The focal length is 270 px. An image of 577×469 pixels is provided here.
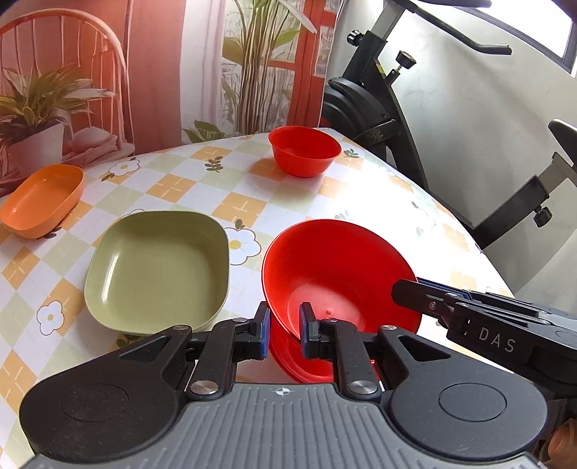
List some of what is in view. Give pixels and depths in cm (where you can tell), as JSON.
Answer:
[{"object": "exercise bike", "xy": [379, 108], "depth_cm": 67.1}, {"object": "small red bowl", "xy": [305, 150]}, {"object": "large red bowl", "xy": [339, 278], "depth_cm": 22.1}, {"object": "orange dish", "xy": [42, 202]}, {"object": "green square plate", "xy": [159, 267], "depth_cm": 27.1}]

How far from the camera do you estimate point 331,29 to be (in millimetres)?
537

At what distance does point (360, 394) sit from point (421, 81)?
107.1 cm

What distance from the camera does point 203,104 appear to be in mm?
540

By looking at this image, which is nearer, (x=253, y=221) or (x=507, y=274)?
(x=253, y=221)

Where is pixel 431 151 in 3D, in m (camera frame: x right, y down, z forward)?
(0.560, -0.348, 0.870)

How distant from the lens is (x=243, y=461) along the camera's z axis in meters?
0.037

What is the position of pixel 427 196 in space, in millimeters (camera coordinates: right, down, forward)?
(297, -96, 492)

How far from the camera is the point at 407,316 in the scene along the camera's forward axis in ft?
0.585

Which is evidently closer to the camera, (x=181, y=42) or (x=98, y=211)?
(x=98, y=211)

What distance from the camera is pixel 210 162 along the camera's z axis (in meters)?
0.424

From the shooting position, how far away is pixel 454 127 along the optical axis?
0.751 metres

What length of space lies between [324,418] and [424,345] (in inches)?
1.90

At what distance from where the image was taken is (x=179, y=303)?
0.248 m

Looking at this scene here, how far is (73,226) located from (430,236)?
0.532 m

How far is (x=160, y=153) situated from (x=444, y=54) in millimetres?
948

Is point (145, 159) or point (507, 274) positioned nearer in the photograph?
point (145, 159)

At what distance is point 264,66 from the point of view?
54.3 centimetres
